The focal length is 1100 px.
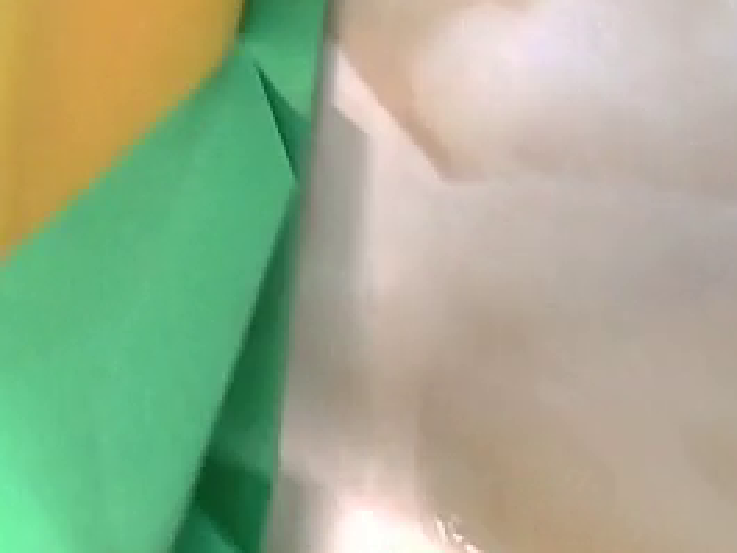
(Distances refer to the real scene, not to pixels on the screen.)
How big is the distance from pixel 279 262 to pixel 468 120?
0.02 meters

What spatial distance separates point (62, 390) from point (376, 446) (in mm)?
36

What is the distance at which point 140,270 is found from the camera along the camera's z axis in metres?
0.11

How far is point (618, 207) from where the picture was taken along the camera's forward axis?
92 millimetres

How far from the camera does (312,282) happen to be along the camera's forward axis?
4.09 inches

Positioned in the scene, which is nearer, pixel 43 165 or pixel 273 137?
pixel 43 165

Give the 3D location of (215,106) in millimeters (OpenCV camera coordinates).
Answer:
(-14, -16, 101)

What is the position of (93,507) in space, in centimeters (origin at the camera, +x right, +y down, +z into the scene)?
(-3.1, 2.6, 12.0)

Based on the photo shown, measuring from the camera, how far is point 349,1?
0.10 meters

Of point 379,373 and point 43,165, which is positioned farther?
point 379,373

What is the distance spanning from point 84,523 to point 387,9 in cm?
6.7

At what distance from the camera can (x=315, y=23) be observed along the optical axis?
9.6cm

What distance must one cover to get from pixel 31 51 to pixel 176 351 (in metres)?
0.05

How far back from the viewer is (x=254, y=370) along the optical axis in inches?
4.28

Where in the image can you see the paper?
(162, 329)

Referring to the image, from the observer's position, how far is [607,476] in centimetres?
9.9

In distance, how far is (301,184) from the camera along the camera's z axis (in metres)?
0.10
